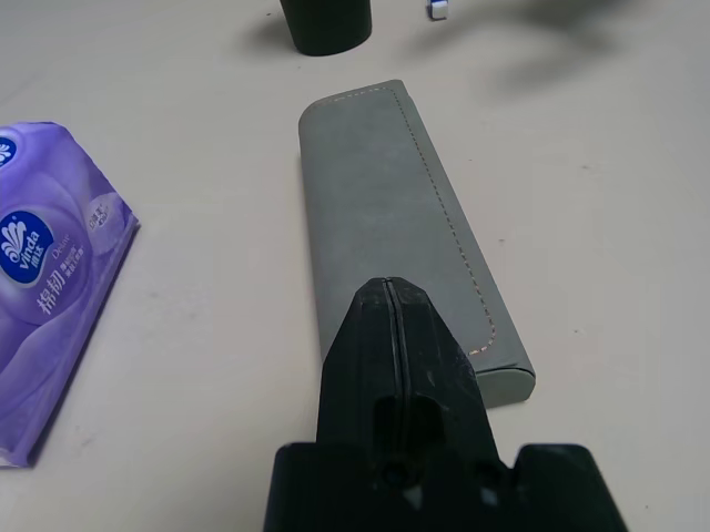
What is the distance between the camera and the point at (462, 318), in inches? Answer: about 4.9in
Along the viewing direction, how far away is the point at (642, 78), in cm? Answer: about 22.2cm
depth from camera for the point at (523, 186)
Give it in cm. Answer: about 18.7cm
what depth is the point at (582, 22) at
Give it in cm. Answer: about 27.2cm
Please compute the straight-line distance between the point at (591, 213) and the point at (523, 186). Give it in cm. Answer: about 3.0cm
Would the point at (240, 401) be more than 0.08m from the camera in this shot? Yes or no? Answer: yes
